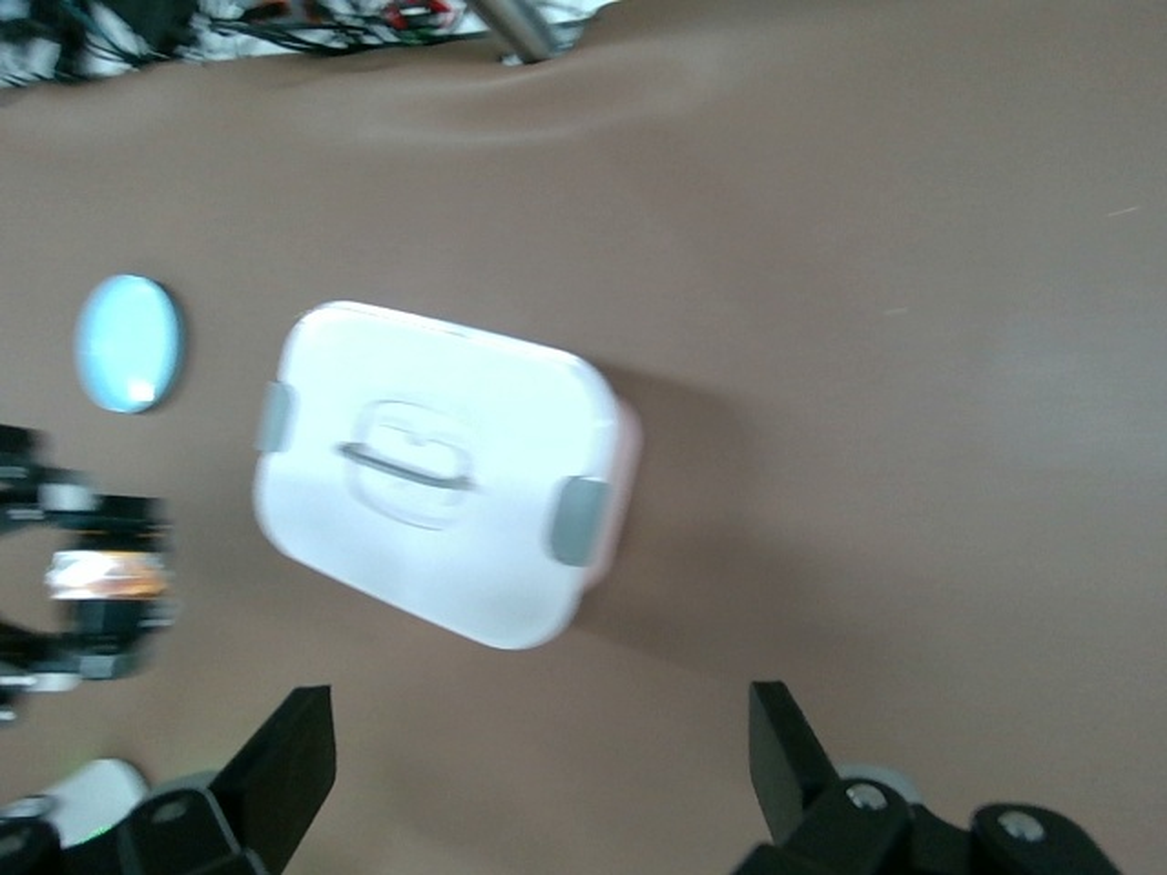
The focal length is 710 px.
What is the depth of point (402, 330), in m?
0.60
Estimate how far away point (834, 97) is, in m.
0.61
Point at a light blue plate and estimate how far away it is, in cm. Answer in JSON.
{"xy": [132, 323], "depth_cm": 96.3}
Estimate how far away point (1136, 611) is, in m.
0.52
